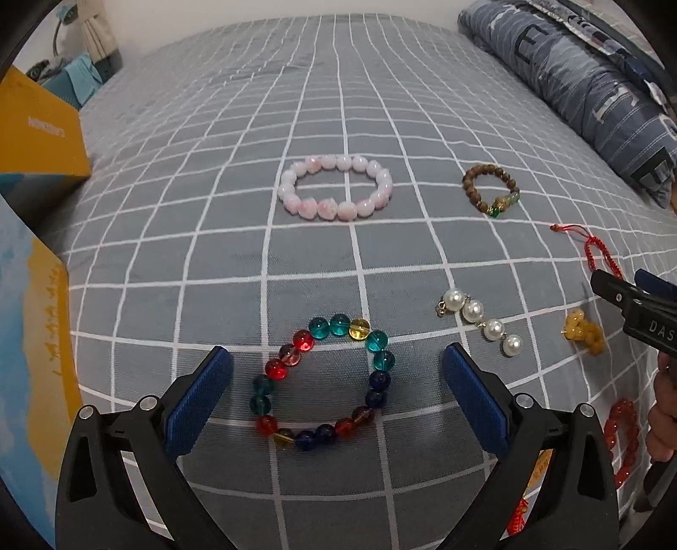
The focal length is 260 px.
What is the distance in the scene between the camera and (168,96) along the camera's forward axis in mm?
334

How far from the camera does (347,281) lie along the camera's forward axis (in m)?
0.134

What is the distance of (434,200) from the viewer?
16.8cm

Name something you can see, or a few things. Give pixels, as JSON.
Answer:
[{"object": "brown bead bracelet", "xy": [491, 188]}, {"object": "pearl strand", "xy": [480, 322]}, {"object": "pink bead bracelet", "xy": [337, 186]}, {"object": "multicoloured glass bead bracelet", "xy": [372, 361]}, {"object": "red bead bracelet", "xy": [621, 440]}, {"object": "open cardboard box", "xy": [29, 322]}]

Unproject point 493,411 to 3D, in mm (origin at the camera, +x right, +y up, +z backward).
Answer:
(49, -41, -62)

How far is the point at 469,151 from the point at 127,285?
1.007 feet

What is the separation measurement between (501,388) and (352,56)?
609mm

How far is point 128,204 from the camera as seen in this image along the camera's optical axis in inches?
6.61

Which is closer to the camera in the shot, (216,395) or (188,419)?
(188,419)

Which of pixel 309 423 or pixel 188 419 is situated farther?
pixel 309 423

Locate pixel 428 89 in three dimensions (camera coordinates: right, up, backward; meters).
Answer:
(0.149, 0.305, -0.319)

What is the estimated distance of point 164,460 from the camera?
0.133ft

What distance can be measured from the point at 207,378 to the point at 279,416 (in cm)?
3.9

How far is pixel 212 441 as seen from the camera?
0.095 meters

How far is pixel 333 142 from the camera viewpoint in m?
0.205

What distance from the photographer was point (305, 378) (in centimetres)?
11.2

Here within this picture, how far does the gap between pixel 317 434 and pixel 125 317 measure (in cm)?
13.1
